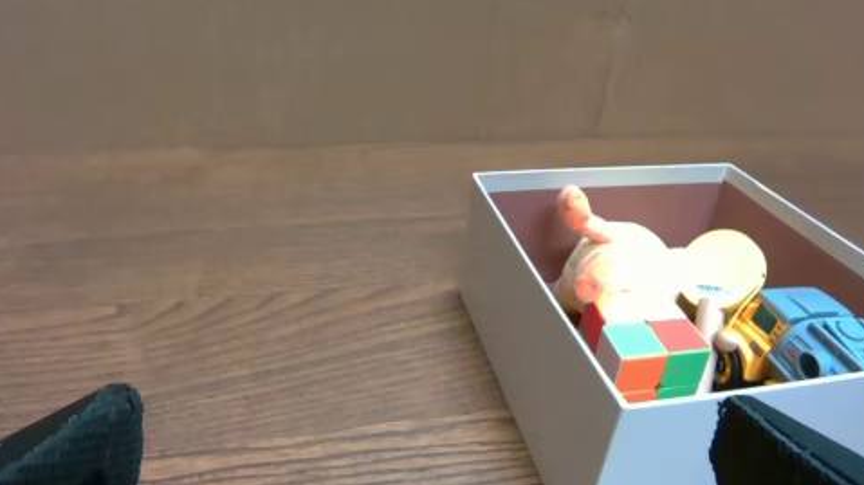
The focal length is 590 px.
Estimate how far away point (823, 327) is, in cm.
29.0
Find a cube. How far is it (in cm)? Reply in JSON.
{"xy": [632, 356], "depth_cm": 29.0}
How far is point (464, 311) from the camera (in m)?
0.390
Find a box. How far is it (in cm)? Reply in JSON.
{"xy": [619, 455], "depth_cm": 22.0}
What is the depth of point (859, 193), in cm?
59.6
